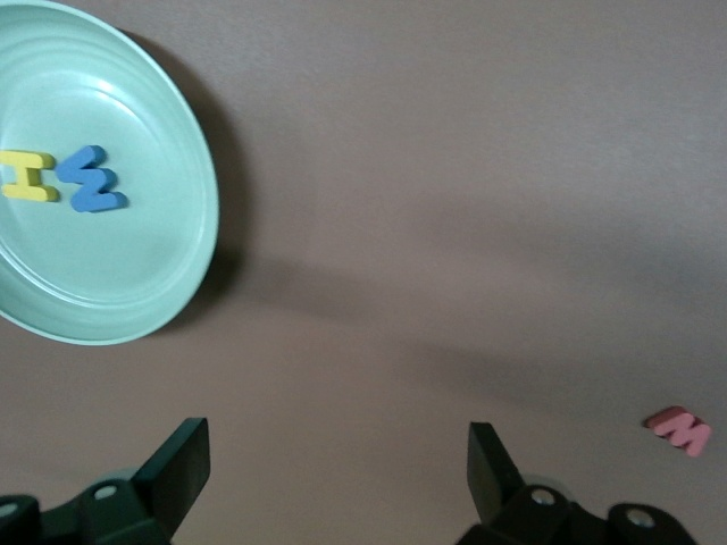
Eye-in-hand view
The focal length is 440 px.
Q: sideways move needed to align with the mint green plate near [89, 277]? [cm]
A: left by 17.9 centimeters
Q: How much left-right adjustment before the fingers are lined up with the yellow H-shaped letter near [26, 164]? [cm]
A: left by 20.2 centimeters
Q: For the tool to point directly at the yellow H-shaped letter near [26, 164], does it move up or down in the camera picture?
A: up
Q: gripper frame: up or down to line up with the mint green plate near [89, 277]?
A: up
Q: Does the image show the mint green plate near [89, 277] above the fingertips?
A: yes
